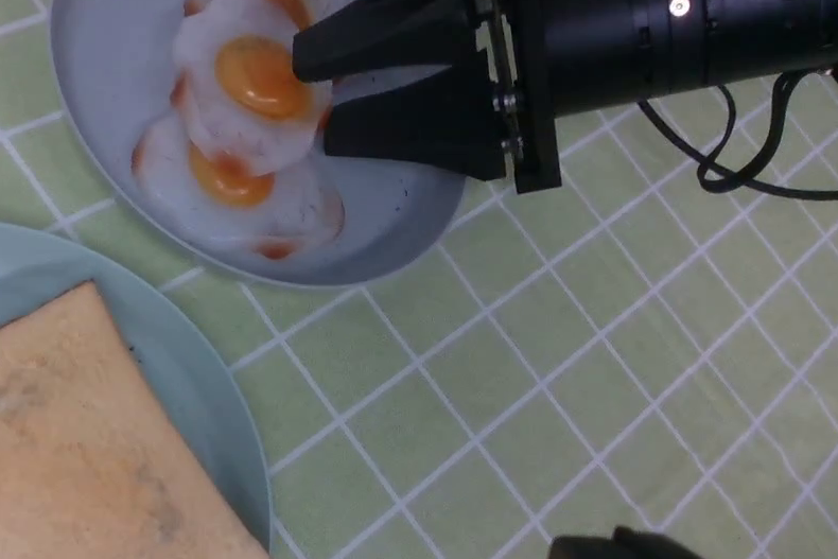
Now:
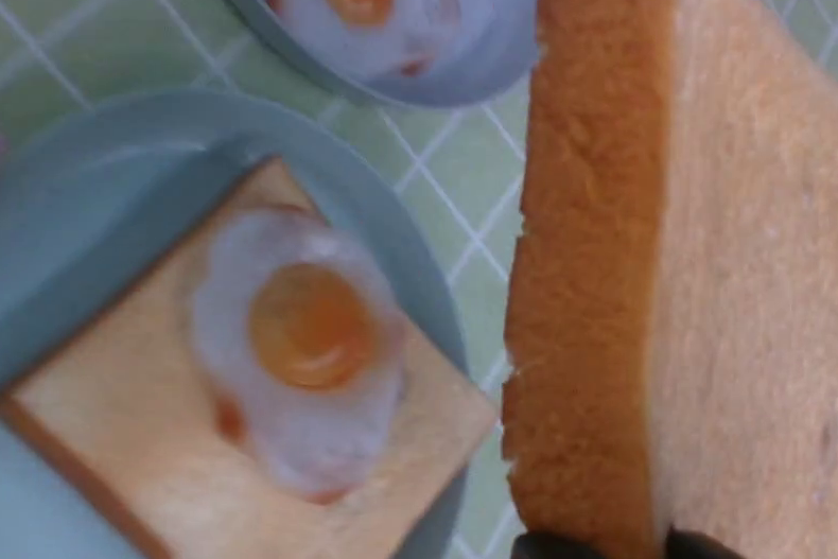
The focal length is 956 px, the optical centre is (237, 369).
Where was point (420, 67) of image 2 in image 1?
[287, 253]
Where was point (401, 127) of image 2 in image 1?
[262, 303]
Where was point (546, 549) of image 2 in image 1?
on the gripper
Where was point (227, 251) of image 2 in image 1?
out of view
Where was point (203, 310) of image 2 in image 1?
out of view
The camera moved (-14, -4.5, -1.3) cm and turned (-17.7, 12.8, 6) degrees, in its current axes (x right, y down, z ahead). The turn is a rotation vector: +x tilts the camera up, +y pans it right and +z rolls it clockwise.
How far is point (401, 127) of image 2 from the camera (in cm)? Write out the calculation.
In image 1: (262, 303)
Lens distortion: small
Without the rotation = (262, 303) rotated by (17.7, -12.8, -6) degrees = (14, -7)
Disparity in x = 14 − 401 = -387 px
Pixels from centre = 14 − 237 = -223 px
Depth = (focal length × move right − pixels from centre × move ahead) ÷ disparity = (956 × (-14) − (-223) × (-1.3)) ÷ (-387) = (-13384 − 289.9) ÷ (-387) = -13673.9 ÷ (-387) = 35.3 cm
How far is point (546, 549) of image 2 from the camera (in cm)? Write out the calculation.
In image 1: it moves with the camera, so can't triangulate
Estimated depth ≈ 10.8 cm
